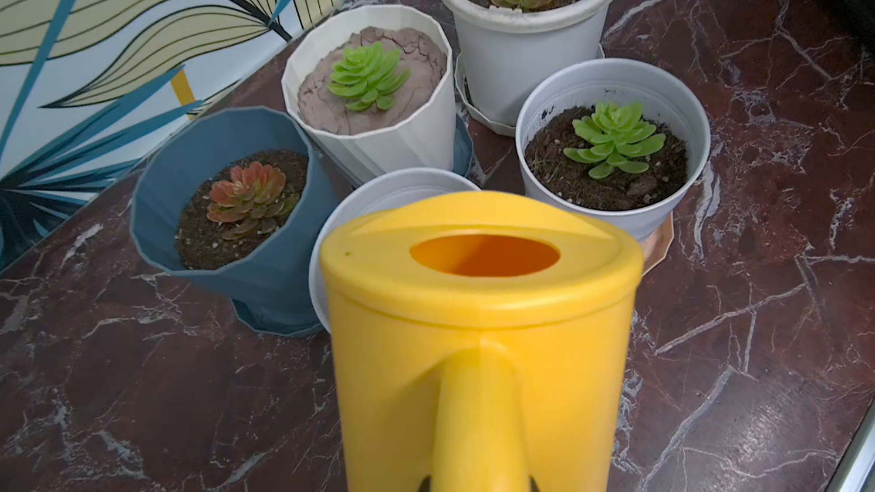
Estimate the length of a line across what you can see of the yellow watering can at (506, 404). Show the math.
Real span ≈ 7.5 cm
Endpoints: (341, 423), (620, 392)
Span in the image = √((620 − 341)² + (423 − 392)²) = 281 px
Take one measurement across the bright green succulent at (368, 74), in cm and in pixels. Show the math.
Real span ≈ 5.3 cm
Endpoints: (350, 109), (383, 49)
Span in the image = √((383 − 350)² + (109 − 49)²) = 68 px
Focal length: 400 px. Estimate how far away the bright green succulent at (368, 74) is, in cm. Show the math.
Depth = focal length × real span / span in the image = 400 × 5.3 / 68 = 31.2 cm
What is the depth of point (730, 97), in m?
0.42
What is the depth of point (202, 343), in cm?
37.8
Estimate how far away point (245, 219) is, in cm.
30.5
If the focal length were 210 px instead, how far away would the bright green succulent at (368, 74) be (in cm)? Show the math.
Depth = focal length × real span / span in the image = 210 × 5.3 / 68 = 16.4 cm
